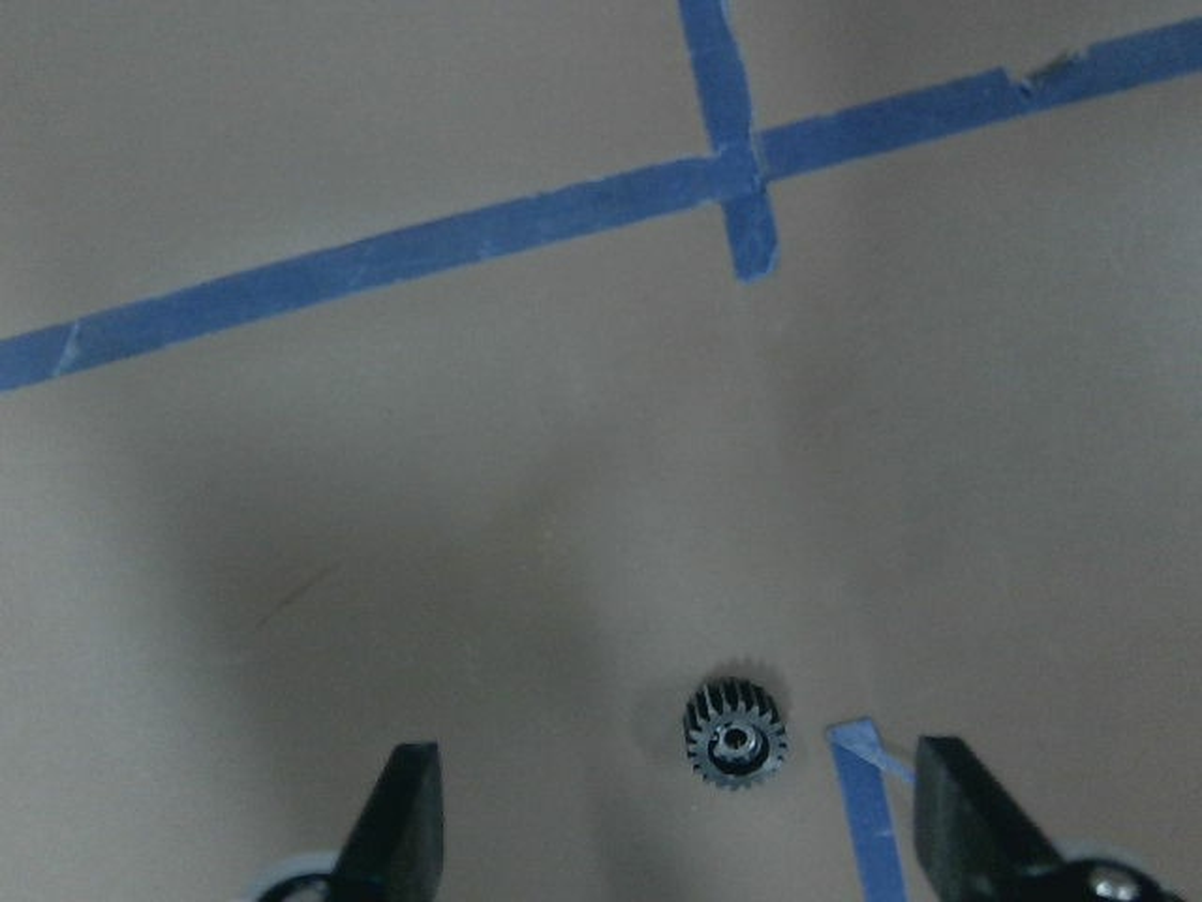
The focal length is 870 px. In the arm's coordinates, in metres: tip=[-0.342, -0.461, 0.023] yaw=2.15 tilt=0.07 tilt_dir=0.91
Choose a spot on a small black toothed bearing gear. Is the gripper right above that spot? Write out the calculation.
Small black toothed bearing gear: pixel (737, 743)
Going straight down, the gripper lands at: (658, 681)
Error right in the image ≈ 0.016 m
Error up in the image ≈ -0.013 m
Image right, in the arm's axes = (cos(yaw), sin(yaw)) = (cos(2.15), sin(2.15)) = (-0.547, 0.837)
Image up, in the arm's axes = (-sin(yaw), cos(yaw)) = (-0.837, -0.547)
Move = error right × image right + error up × image up = 0.016 × (-0.547, 0.837) + (-0.013) × (-0.837, -0.547) = (0.002, 0.021) m
Target = tip + move = (-0.342, -0.461) + (0.002, 0.021) = (-0.340, -0.440) m
Distance to move = √(0.002² + 0.021²) = 0.021 m
Lined up (within 0.02 m)? 0.021 ≥ 0.02, so no
